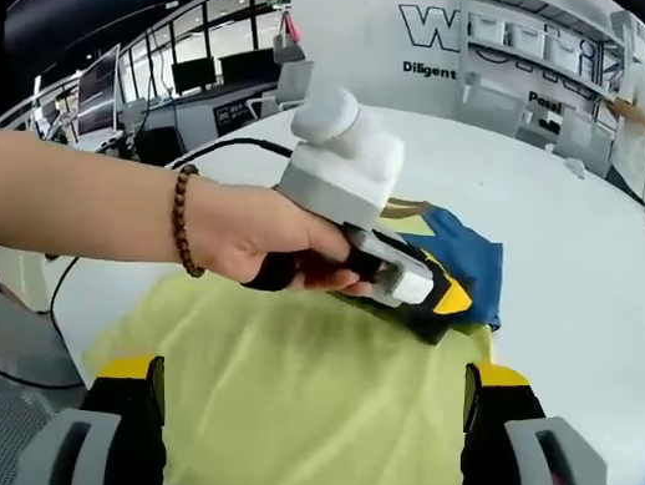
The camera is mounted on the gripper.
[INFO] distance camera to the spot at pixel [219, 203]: 5.3 inches.
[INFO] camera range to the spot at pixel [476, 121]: 59.5 inches.
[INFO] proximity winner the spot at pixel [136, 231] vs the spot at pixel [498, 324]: The spot at pixel [136, 231].
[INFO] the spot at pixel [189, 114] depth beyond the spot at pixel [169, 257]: 71.0 inches.
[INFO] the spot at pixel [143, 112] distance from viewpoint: 85.3 inches.
